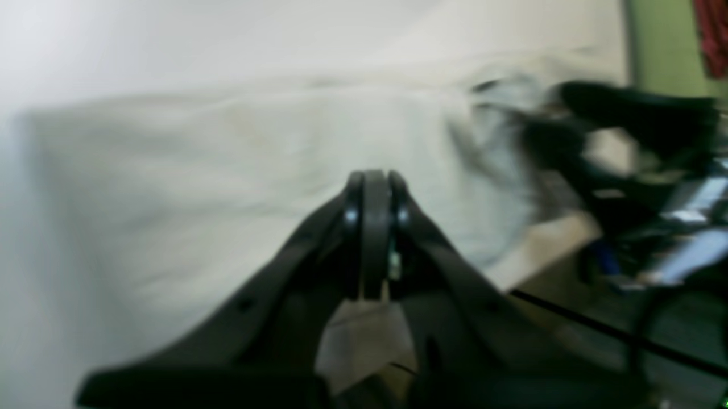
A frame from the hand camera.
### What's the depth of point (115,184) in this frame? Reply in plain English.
It's about 134 millimeters away.

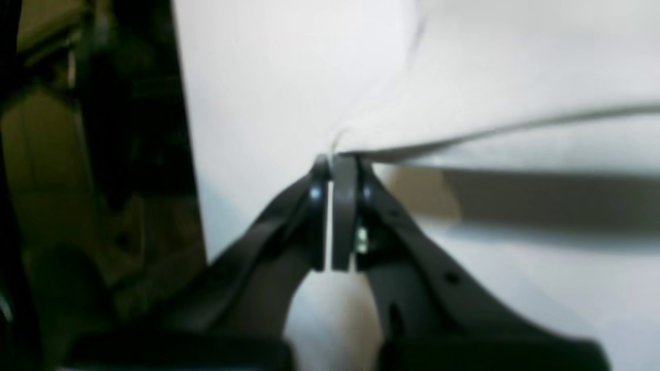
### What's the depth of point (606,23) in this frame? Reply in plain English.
It's about 144 millimeters away.

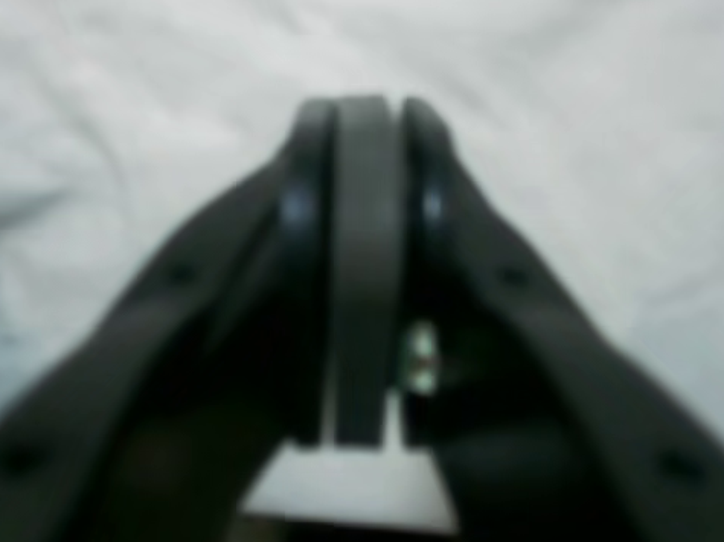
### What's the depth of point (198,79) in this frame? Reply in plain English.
It's about 189 millimeters away.

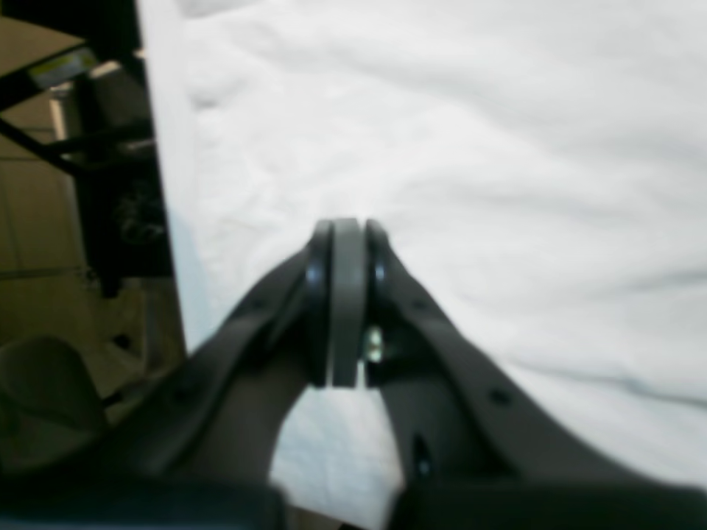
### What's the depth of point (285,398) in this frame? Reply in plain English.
It's about 93 millimeters away.

